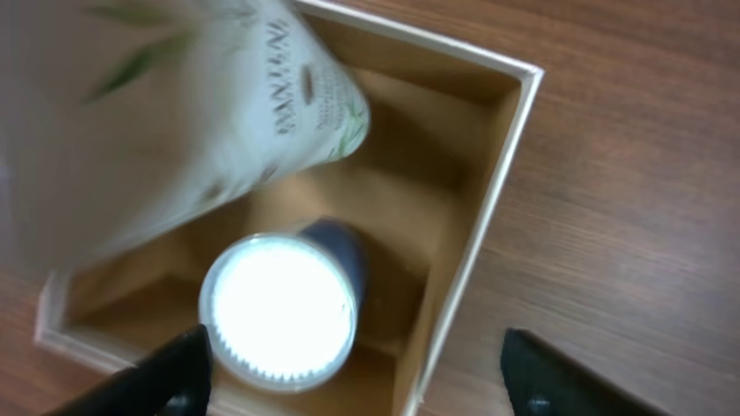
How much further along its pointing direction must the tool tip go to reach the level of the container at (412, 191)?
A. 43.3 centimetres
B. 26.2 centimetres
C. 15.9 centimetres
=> C
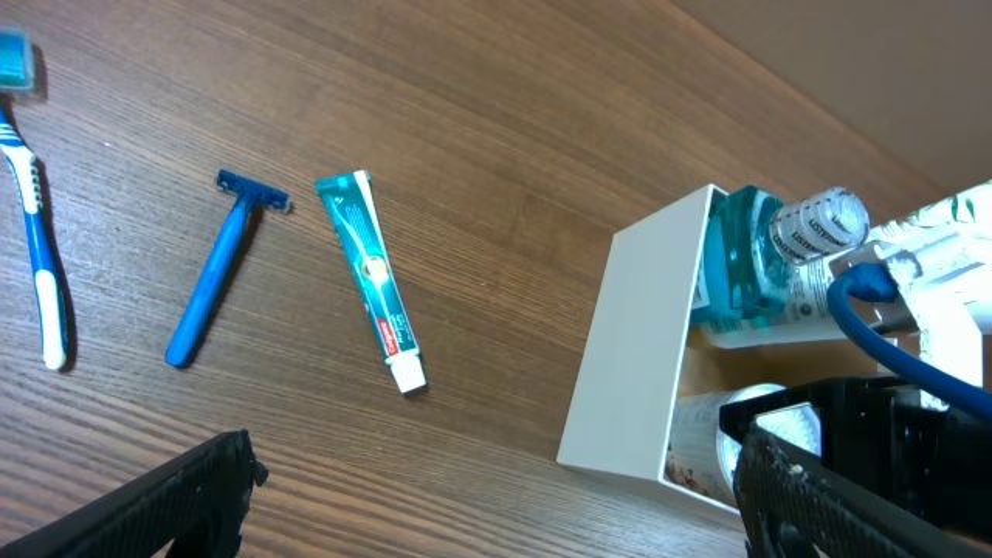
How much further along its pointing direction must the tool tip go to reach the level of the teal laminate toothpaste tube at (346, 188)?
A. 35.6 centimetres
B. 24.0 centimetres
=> B
